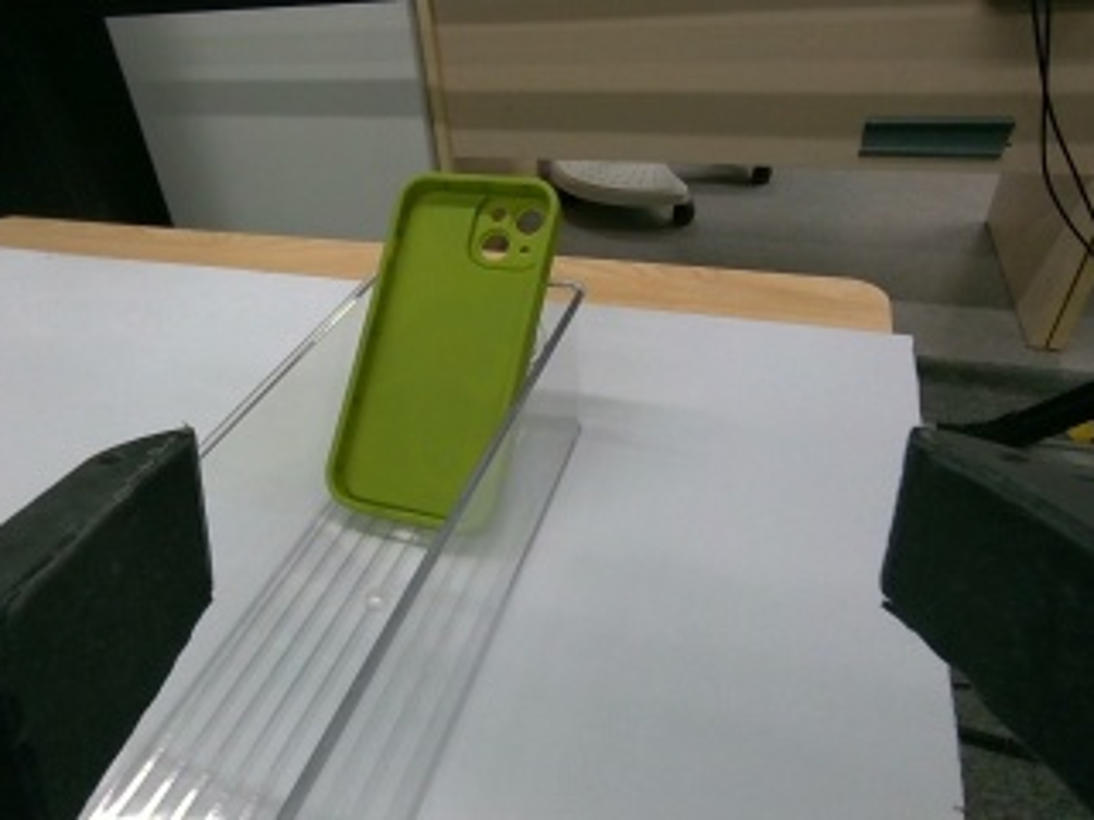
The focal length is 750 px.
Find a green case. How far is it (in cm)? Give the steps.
Pixel: (439, 370)
Edges: (400, 521), (488, 180)
Apparent span = sqrt((488 - 400)**2 + (521 - 180)**2) = 352 px
Physical span ~ 15.4 cm
Distance from the camera = focal length * physical span / apparent span = 750 * 15.4 / 352 = 32.8 cm
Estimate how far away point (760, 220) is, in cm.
190.2
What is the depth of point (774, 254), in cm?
175.5
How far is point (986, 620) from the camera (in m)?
0.077
